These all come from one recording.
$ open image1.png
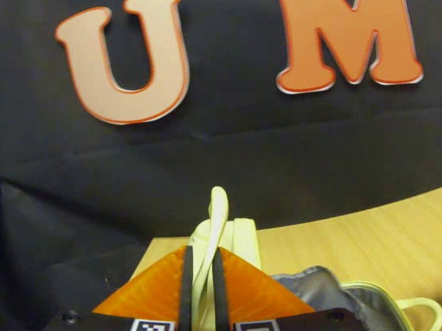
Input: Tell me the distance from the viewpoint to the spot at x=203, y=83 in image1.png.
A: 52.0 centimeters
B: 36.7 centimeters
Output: A: 52.0 centimeters
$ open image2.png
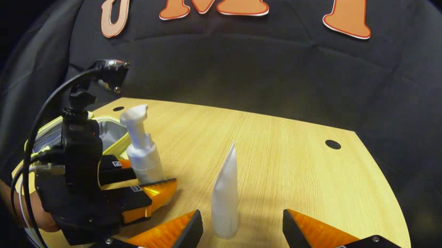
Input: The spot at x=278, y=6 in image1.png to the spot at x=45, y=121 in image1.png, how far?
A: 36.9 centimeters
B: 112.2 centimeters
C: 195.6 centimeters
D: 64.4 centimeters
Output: D: 64.4 centimeters
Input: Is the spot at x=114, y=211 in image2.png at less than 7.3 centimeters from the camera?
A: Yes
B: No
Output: B: No
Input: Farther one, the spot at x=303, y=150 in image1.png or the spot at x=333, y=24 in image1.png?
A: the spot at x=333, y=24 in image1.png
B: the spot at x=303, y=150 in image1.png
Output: B: the spot at x=303, y=150 in image1.png
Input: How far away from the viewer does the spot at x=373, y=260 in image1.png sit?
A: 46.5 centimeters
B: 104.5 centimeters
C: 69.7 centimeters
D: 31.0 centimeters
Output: A: 46.5 centimeters
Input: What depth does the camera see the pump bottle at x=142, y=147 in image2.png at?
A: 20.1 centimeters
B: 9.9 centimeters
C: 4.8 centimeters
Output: A: 20.1 centimeters
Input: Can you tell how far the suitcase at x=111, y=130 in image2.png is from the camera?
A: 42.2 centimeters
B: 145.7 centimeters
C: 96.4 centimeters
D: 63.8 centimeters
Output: A: 42.2 centimeters
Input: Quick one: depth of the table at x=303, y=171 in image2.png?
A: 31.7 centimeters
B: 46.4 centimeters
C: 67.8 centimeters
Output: A: 31.7 centimeters
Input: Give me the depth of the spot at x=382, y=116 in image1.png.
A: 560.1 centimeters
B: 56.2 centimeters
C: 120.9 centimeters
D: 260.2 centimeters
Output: B: 56.2 centimeters
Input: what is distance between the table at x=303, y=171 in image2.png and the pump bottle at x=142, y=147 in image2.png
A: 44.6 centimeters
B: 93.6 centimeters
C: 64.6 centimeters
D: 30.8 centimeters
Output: D: 30.8 centimeters
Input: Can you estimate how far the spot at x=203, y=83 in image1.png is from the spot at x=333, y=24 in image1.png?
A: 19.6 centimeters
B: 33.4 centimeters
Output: B: 33.4 centimeters
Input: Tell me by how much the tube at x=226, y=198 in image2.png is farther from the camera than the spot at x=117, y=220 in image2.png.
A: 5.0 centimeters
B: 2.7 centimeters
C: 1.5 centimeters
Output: A: 5.0 centimeters
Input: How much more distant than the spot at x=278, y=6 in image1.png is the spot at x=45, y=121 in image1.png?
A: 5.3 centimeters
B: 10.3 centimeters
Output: B: 10.3 centimeters
